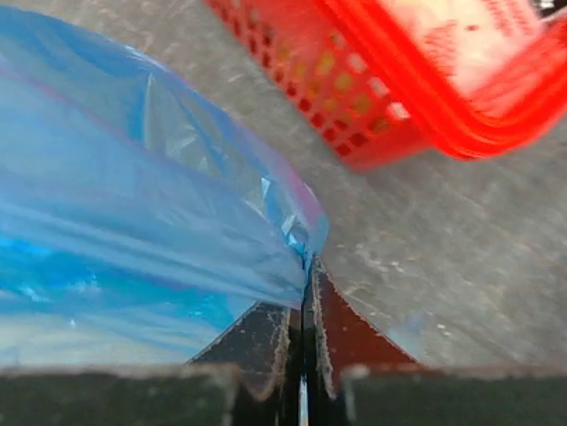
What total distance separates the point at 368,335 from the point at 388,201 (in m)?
0.354

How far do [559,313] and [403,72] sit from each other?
32.9 centimetres

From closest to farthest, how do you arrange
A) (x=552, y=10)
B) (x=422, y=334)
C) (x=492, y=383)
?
(x=492, y=383), (x=552, y=10), (x=422, y=334)

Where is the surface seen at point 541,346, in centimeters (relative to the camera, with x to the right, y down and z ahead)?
(20.7, 10.8, 43.2)

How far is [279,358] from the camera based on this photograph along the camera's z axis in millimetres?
82

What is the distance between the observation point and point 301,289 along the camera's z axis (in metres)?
0.117

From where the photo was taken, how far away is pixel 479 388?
3.3 centimetres

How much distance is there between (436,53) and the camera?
0.330 metres

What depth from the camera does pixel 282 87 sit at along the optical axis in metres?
0.418

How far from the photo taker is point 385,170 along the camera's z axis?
1.443 ft

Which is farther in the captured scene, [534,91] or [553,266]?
[553,266]

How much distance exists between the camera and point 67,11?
0.434m

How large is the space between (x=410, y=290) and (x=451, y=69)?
178 mm

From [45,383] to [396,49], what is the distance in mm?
185

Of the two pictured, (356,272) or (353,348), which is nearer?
(353,348)

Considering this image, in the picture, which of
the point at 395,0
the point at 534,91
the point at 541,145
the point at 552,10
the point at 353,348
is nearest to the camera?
the point at 353,348

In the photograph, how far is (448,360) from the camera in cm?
42.4

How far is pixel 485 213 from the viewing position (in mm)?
443

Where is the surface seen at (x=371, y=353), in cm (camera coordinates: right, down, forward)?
(1.3, 2.1, 8.2)

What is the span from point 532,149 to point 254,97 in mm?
239

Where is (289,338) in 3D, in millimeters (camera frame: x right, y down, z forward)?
(1, 21, 92)

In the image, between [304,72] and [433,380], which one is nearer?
[433,380]

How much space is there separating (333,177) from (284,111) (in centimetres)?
6.6
